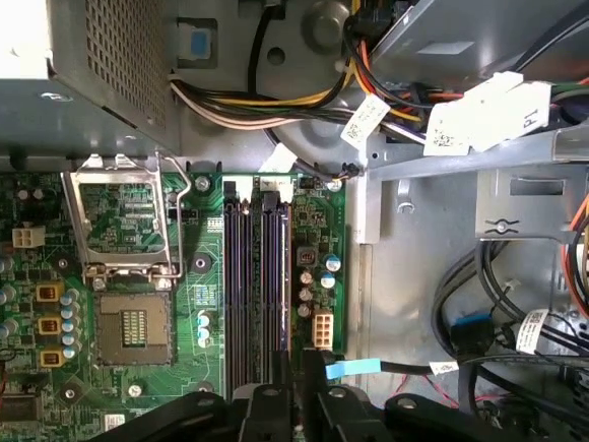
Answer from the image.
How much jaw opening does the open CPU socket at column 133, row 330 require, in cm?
approximately 4.1 centimeters
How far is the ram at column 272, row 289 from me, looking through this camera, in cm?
approximately 21.9 centimeters
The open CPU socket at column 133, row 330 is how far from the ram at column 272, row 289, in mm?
approximately 81 millimeters
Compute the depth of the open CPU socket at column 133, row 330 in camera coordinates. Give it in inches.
approximately 8.8 inches
